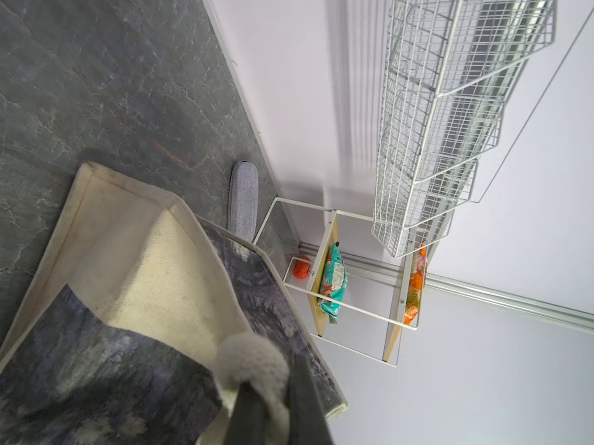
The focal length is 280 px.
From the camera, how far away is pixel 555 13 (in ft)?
0.955

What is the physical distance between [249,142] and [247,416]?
52.3cm

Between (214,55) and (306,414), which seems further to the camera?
(214,55)

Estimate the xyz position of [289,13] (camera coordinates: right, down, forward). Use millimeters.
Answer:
(-13, -283, 396)

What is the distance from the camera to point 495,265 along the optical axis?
2.452 ft

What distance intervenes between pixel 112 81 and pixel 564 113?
0.536 meters

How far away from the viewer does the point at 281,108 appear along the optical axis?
54.7 cm

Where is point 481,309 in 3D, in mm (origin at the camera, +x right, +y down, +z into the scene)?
(539, 240, 885)

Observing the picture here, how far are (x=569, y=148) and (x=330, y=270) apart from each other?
41.6cm

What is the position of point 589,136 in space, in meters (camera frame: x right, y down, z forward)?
(0.374, -0.106, 0.396)

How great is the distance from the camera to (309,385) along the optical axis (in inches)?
3.05

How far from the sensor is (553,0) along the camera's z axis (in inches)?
11.22

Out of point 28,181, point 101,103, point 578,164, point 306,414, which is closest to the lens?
point 306,414

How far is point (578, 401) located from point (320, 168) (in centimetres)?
82.8

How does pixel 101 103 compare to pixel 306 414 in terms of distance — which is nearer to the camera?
pixel 306 414

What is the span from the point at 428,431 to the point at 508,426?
0.186 meters

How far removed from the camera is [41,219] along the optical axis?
0.232m

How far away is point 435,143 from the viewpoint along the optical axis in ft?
1.632

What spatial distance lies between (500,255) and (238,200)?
2.044 ft

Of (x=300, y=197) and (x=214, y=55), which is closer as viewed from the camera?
(x=214, y=55)

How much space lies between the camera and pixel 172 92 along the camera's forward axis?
0.347m

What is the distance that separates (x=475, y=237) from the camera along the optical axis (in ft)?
2.204

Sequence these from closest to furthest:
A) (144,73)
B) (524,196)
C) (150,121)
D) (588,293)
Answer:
1. (144,73)
2. (150,121)
3. (524,196)
4. (588,293)
